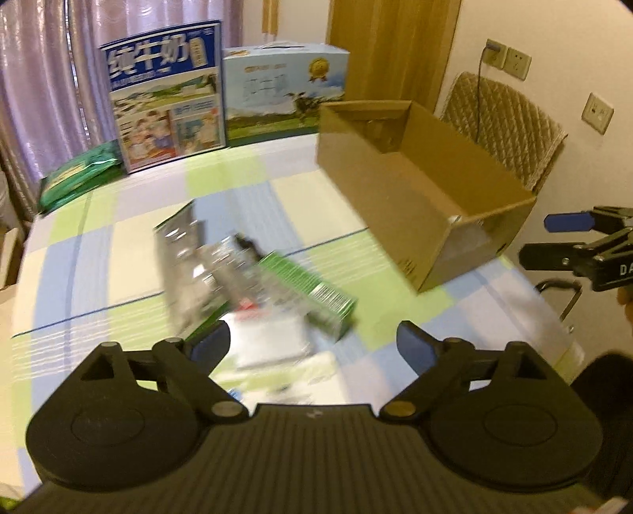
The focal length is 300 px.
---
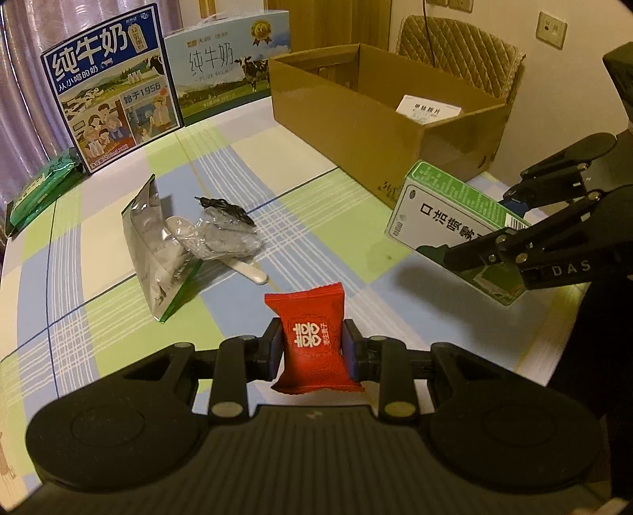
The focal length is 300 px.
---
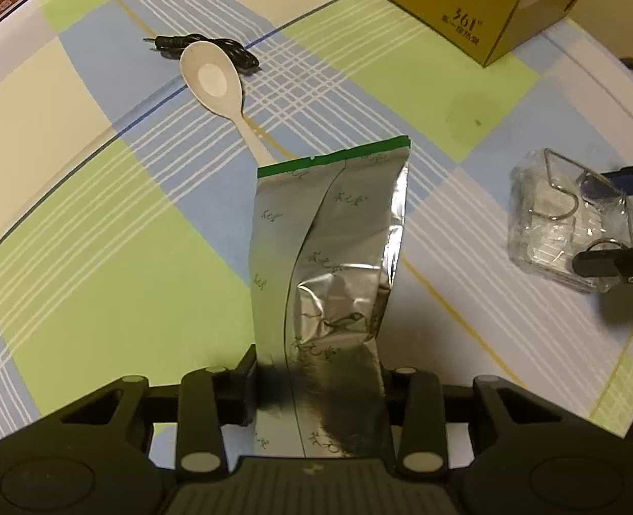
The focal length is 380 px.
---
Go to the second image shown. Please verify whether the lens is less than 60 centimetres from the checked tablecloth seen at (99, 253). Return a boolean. true
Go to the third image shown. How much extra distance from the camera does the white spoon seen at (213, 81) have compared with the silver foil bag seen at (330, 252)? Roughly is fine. I'd say 10 centimetres.
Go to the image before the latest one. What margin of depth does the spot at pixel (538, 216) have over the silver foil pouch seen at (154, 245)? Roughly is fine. I'd say 8 centimetres.
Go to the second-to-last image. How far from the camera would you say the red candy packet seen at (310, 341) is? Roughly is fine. It's 14 centimetres away.
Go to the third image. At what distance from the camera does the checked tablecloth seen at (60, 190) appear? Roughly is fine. It's 21 centimetres away.
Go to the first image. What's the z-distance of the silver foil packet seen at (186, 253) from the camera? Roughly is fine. About 32 centimetres from the camera.
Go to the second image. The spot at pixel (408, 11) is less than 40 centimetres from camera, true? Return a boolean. false
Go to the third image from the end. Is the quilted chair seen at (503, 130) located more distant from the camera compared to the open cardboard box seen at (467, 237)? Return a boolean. true
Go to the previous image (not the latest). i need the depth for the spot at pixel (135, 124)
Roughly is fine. It's about 46 centimetres away.
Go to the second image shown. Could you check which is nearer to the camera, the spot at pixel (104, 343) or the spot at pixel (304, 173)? The spot at pixel (104, 343) is in front.
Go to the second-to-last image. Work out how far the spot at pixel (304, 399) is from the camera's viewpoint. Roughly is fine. Approximately 22 centimetres.
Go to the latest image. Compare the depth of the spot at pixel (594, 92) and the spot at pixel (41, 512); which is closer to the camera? That's the spot at pixel (41, 512).
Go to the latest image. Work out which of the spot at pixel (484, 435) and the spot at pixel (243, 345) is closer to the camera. That would be the spot at pixel (484, 435).
